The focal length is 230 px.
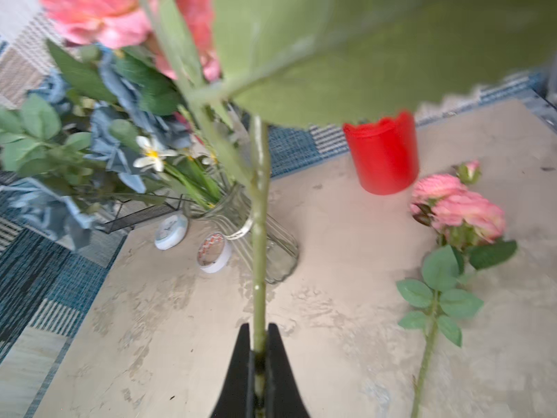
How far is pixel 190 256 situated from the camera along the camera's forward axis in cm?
60.9

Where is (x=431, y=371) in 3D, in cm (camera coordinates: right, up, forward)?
(18.0, -17.8, 28.6)

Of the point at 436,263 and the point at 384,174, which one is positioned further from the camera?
the point at 384,174

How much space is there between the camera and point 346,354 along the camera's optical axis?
33.2 centimetres

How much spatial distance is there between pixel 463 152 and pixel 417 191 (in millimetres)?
141

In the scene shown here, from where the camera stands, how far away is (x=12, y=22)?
42.0 centimetres

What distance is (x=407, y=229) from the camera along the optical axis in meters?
0.40

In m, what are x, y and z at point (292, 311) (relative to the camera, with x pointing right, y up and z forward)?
(0.023, -0.161, 0.400)

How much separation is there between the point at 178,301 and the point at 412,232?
1.641 ft

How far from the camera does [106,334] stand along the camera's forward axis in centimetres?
58.9

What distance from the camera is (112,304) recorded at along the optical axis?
652mm

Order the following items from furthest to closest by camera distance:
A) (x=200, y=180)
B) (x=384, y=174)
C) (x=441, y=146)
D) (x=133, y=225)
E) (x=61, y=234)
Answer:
(x=133, y=225) → (x=441, y=146) → (x=384, y=174) → (x=200, y=180) → (x=61, y=234)

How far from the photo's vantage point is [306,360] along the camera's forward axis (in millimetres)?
349

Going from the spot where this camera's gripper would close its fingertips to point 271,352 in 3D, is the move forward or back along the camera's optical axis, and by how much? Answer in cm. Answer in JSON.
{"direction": "back", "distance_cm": 1.8}

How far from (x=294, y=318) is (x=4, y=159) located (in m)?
0.42

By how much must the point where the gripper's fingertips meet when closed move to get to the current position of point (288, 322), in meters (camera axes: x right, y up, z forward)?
(0.019, -0.125, 0.297)

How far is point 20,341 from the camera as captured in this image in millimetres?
591

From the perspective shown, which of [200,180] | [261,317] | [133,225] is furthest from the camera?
[133,225]

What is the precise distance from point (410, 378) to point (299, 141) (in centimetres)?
46.5

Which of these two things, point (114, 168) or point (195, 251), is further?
point (195, 251)

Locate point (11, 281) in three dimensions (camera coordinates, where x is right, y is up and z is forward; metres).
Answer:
(-0.719, -0.182, 0.599)

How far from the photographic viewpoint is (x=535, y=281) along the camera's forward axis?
0.29m

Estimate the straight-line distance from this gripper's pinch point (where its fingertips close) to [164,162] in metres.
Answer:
0.22

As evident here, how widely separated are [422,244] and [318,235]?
0.17 meters

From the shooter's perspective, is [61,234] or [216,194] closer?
[61,234]

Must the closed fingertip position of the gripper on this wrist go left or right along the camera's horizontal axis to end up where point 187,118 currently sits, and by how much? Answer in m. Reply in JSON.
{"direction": "left", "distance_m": 0.079}

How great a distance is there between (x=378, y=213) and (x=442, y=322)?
19.1 cm
